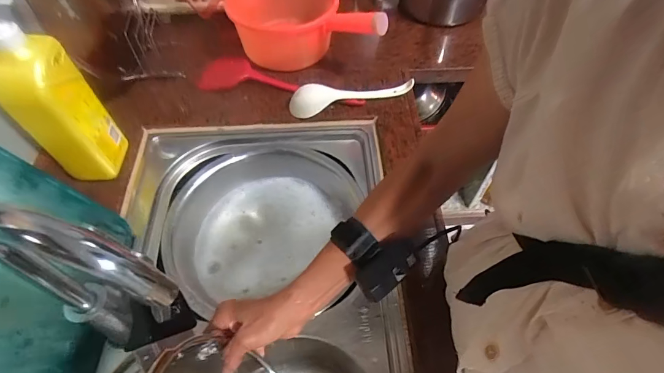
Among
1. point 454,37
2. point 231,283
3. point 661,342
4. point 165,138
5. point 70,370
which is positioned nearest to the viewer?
point 661,342

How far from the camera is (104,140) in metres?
0.578

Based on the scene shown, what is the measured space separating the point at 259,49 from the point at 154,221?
0.359m

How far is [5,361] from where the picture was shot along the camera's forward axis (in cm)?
38.4

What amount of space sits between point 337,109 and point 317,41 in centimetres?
13.9

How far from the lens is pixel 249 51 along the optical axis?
709mm

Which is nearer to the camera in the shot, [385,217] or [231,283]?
[385,217]

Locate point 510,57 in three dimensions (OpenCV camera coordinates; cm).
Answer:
(12.2, -8.9, 25.7)

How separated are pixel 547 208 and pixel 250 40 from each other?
1.942 ft

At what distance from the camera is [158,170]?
0.662 metres

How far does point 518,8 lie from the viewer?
243 mm

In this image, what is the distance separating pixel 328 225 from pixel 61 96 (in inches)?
17.22

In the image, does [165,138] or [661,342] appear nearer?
[661,342]

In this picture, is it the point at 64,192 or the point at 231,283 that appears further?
the point at 231,283

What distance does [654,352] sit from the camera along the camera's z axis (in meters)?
0.196

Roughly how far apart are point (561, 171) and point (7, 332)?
0.528 metres

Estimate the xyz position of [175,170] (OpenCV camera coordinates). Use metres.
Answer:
(-0.273, -0.028, 0.652)

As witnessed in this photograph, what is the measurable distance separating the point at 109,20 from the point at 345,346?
693 mm

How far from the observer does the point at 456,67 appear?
0.779 metres

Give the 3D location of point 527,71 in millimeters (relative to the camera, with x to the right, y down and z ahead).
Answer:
(127, -75, 243)

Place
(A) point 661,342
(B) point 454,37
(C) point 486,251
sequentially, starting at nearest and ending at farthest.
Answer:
(A) point 661,342
(C) point 486,251
(B) point 454,37

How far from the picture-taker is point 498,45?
0.870 ft

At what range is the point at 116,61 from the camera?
2.363 ft
